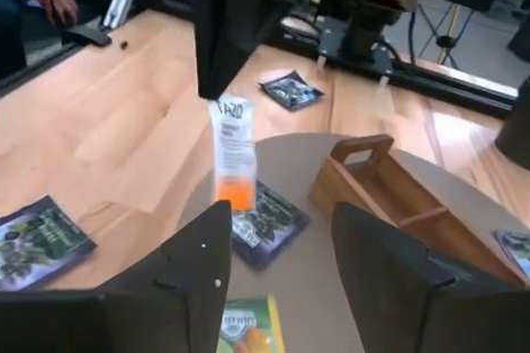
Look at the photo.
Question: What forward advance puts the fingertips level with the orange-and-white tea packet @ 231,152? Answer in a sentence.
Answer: The approach-axis offset between the TCP and the orange-and-white tea packet @ 231,152 is 117 millimetres.

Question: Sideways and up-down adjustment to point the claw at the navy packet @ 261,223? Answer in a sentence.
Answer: Aiming the tool tip at the navy packet @ 261,223 without moving forward requires 3 millimetres to the left and 103 millimetres down.

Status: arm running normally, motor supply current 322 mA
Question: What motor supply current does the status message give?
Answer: 322 mA

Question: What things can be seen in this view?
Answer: There are several dark packets, a white and orange packet, a yellow and green packet, a wooden caddy, a mat on a wooden table, and black gripper parts.

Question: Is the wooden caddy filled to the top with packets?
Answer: No, it isn't.

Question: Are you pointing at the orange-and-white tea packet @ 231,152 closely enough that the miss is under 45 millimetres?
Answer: Yes

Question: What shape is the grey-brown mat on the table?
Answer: Round

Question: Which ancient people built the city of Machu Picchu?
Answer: The Inca built Machu Picchu in the 15th century.

